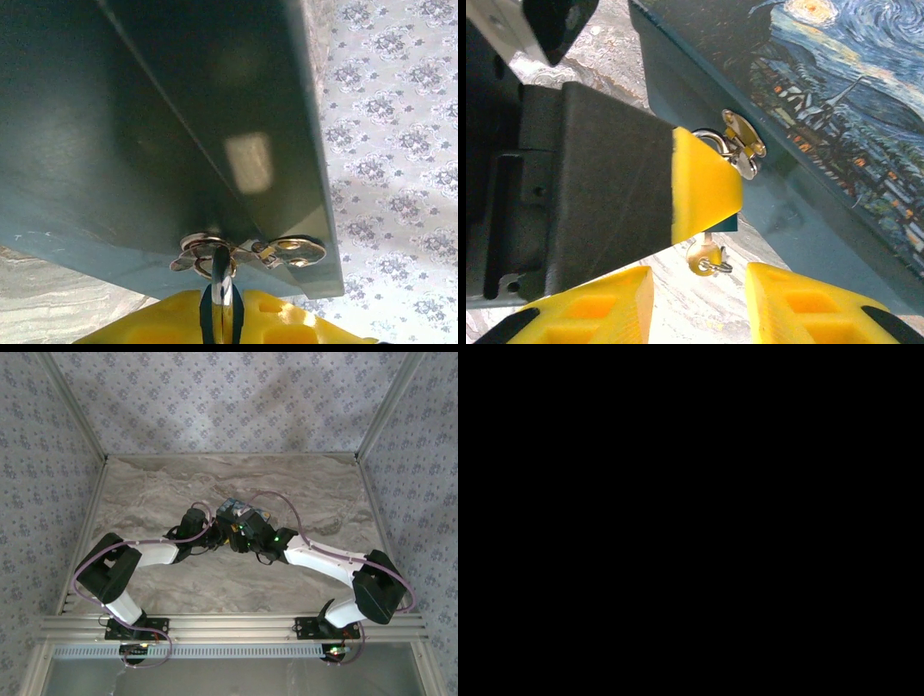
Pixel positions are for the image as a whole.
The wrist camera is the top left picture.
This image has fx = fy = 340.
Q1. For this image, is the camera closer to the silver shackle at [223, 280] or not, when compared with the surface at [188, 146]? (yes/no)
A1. no

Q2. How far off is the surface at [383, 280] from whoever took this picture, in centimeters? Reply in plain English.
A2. The depth of the surface at [383, 280] is 62.8 cm.

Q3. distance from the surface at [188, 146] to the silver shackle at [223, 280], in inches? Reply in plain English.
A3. From the surface at [188, 146] to the silver shackle at [223, 280] it is 1.5 in.

